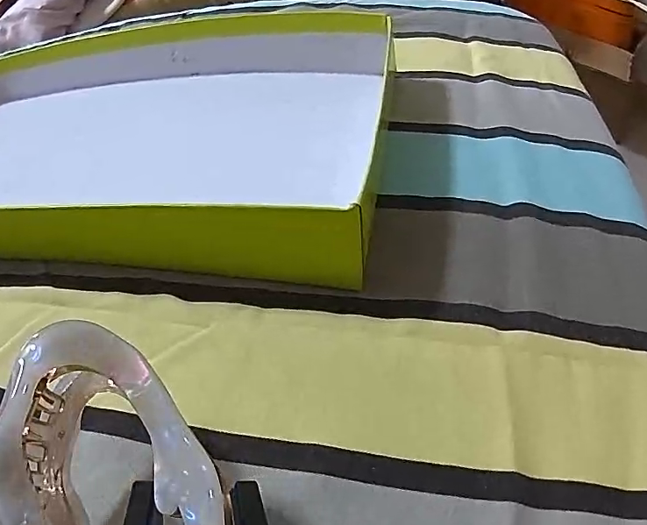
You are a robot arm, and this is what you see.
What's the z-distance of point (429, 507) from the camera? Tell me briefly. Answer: Maybe 12.0cm.
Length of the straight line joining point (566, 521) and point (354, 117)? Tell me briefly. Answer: 18.1cm or so.
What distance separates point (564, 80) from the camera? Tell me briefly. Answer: About 25.8cm.
